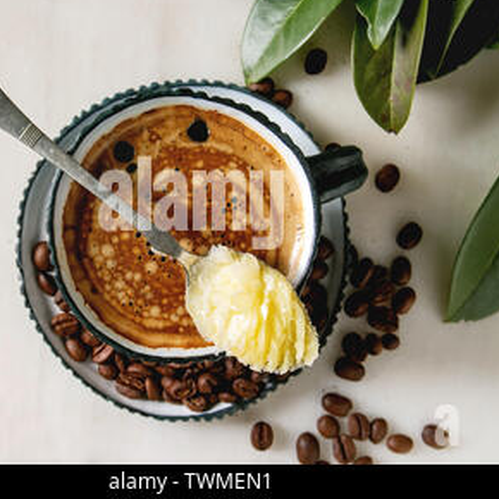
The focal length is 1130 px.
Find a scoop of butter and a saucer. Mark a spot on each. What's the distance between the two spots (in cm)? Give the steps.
Scoop of butter: pixel (250, 312), depth ≈ 42.0 cm
Saucer: pixel (38, 233), depth ≈ 47.3 cm
Difference across the image ≈ 9.1 cm
Depth difference = 47.3 - 42.0 = 5.3 cm
Total distance = √(difference across the image² + depth difference²) = √(9.1² + 5.3²) = 10.5 cm
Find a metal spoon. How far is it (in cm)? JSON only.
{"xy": [33, 138], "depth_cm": 41.6}
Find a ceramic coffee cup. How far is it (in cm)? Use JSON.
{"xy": [305, 176], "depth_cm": 41.6}
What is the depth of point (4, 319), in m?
0.497
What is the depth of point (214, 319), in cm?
42.5
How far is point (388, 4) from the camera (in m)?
0.425
